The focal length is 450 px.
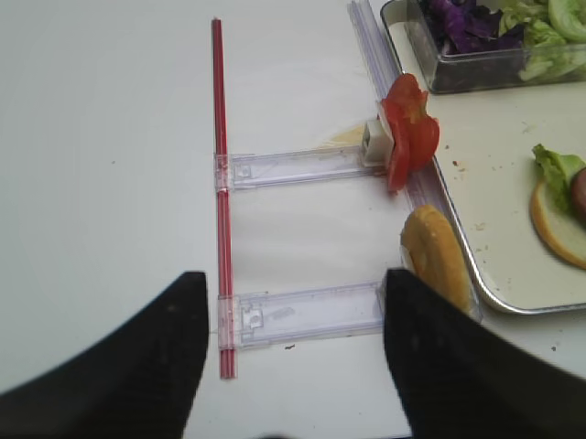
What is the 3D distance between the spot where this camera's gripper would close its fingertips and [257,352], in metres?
0.215

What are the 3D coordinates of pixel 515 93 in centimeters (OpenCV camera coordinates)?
(22.0, -10.4, 44.8)

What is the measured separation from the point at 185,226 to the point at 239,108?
0.461ft

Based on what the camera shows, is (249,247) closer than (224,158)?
Yes

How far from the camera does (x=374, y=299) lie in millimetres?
337

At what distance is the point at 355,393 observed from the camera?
30.3 cm

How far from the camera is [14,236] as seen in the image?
0.375m

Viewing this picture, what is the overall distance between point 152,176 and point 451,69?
0.979ft

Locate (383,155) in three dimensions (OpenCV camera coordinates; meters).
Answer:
(0.077, -0.037, 0.389)

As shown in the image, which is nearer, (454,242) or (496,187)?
(454,242)

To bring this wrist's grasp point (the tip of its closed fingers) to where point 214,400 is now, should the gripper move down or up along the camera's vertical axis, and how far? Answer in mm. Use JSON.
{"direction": "down", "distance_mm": 107}

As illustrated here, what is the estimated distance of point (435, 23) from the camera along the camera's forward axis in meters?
0.466

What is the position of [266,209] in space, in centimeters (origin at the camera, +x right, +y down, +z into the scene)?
(-2.3, 1.0, 38.3)

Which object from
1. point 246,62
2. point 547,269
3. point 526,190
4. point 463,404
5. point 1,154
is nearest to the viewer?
point 463,404

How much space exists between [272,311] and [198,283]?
23.5cm

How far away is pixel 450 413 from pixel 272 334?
0.849ft

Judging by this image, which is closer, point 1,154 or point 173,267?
point 173,267

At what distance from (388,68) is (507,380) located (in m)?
0.449

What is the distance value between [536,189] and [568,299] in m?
0.091

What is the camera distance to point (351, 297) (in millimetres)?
339

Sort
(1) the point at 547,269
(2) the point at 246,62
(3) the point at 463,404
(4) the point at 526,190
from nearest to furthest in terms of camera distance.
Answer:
(3) the point at 463,404 < (1) the point at 547,269 < (4) the point at 526,190 < (2) the point at 246,62

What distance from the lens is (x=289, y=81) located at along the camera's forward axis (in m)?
0.470

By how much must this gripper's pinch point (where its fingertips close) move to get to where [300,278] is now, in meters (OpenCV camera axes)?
(0.004, 0.034, 0.227)

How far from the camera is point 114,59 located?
49.5cm

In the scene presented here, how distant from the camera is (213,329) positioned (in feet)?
1.076

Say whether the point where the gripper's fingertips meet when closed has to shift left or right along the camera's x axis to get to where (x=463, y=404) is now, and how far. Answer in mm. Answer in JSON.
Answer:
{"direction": "right", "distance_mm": 26}

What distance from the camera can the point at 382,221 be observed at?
0.374 metres
